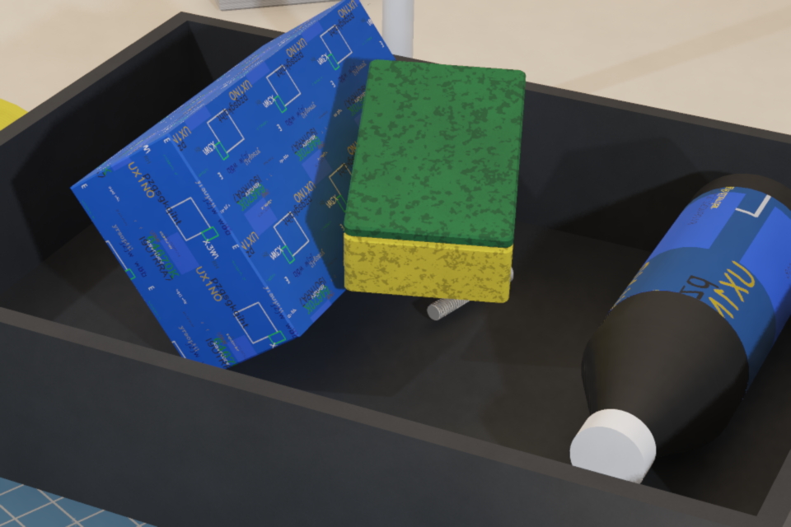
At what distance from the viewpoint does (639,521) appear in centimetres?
64.9

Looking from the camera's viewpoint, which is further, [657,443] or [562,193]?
[562,193]

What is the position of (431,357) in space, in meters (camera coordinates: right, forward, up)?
(0.016, 0.855, -0.042)

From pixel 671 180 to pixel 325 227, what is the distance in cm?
18.3

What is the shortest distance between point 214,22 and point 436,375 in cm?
25.7

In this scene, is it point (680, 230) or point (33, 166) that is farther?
point (33, 166)

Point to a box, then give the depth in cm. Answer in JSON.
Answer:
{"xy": [245, 193], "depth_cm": 80.5}

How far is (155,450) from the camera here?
0.733 metres

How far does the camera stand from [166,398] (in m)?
0.718

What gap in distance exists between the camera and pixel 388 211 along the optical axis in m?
0.796

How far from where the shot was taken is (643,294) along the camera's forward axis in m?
0.785

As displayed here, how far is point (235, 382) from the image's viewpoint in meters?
0.704

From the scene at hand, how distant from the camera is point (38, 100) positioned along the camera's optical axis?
1.091 meters

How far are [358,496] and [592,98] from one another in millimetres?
298

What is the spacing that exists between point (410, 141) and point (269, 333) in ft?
0.336

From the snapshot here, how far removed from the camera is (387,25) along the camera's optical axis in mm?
1004

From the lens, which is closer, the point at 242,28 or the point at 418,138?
the point at 418,138

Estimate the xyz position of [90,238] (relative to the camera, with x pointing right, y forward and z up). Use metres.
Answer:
(-0.149, 0.945, 0.012)

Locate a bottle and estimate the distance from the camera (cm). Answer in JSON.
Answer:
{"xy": [689, 329], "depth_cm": 76.1}
